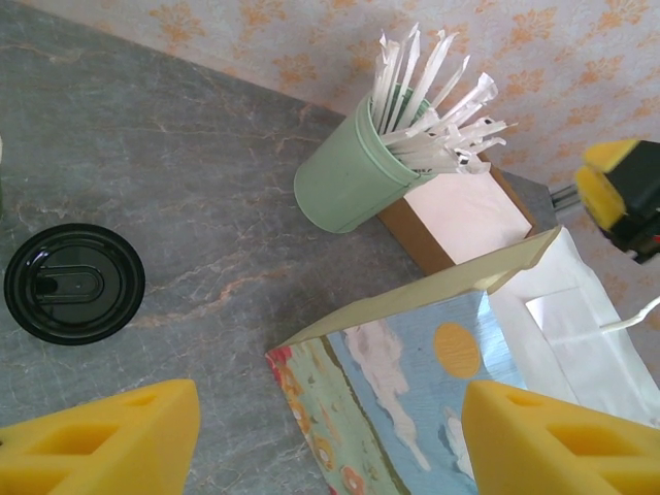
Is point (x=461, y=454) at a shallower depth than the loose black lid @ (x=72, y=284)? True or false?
True.
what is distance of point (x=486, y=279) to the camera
21.3 cm.
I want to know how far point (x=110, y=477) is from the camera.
5.9 cm.
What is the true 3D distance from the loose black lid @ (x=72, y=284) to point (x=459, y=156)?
31.7 cm.
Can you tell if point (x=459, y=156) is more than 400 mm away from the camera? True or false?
False.
